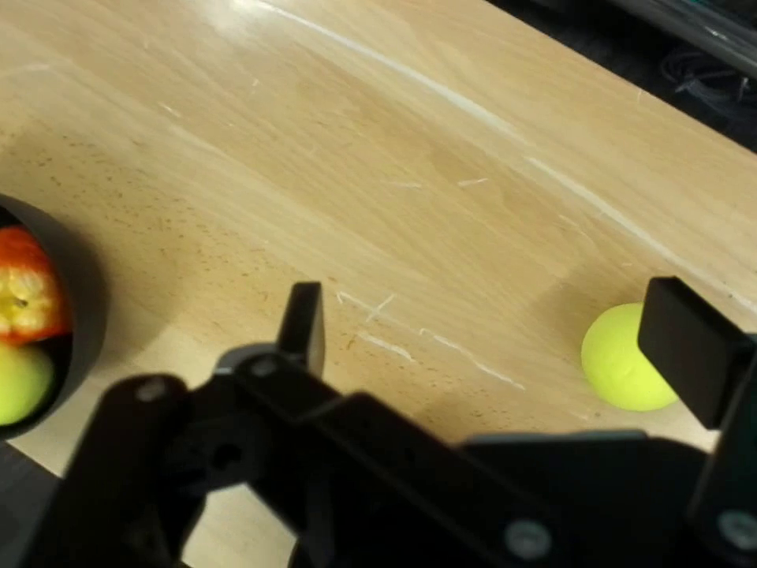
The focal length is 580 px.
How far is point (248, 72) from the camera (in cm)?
38.0
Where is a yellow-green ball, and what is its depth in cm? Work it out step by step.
Location: (630, 385)
Edge pixels: (604, 313), (640, 410)
Size in pixels = √((640 - 604)² + (410 - 313)²) = 103 px
Real size ≈ 5.7 cm
Depth = focal length × real size / size in pixels = 580 × 5.7 / 103 = 32.1 cm
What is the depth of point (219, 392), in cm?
11.0
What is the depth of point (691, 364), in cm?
13.9
